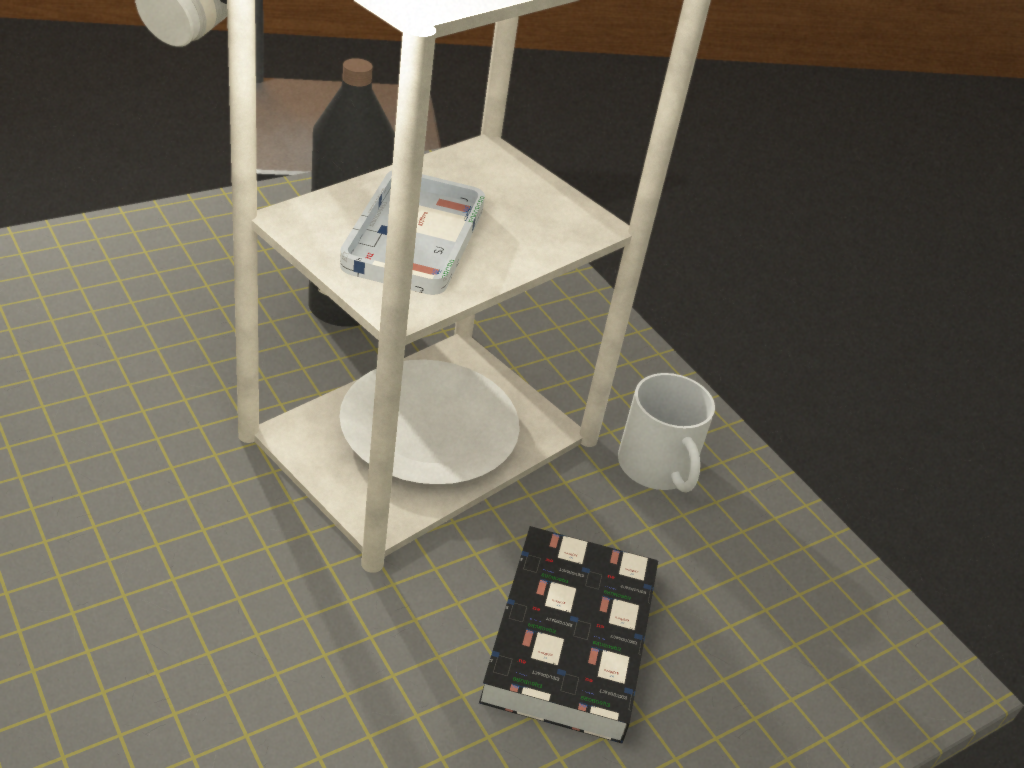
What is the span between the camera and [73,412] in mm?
1211

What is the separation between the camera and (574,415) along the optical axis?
1312 mm

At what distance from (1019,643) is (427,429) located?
167.1cm

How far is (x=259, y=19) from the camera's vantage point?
264.6 cm

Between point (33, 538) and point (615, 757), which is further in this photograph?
point (33, 538)

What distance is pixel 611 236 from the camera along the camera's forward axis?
109.3cm

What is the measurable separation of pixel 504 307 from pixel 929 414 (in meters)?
1.798

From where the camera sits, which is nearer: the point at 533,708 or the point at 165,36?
the point at 533,708

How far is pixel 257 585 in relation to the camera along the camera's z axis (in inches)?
42.45

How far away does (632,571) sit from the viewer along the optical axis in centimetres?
111.1

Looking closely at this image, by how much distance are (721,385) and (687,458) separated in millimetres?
1687

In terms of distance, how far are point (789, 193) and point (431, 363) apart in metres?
2.559

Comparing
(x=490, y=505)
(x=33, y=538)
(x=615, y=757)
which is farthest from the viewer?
(x=490, y=505)

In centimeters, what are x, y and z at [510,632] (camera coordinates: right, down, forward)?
(-0.1, 22.1, 103.9)

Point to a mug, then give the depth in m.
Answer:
(661, 443), 1.200 m

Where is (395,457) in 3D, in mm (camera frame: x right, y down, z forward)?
(-120, 76, 1200)

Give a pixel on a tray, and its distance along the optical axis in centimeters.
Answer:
(435, 233), 105.2 centimeters

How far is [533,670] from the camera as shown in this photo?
101.2 centimetres

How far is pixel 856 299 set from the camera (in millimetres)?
3231
